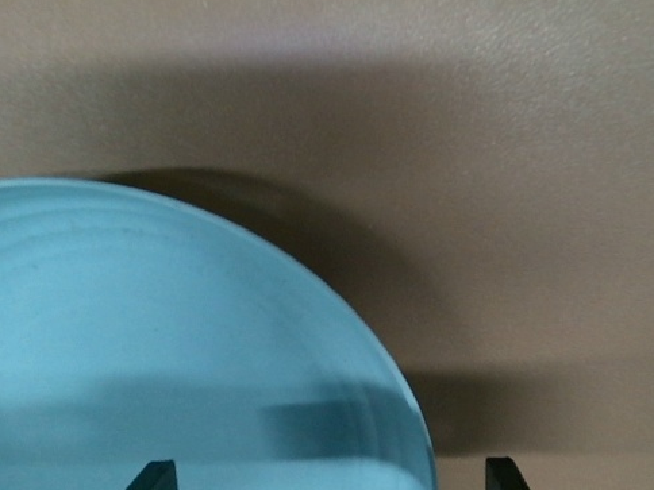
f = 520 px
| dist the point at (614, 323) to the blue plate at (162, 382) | 0.14 m |
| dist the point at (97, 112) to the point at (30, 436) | 0.12 m |
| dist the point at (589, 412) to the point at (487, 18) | 0.12 m |
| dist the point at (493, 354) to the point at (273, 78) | 0.10 m |
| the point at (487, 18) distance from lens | 0.13 m |
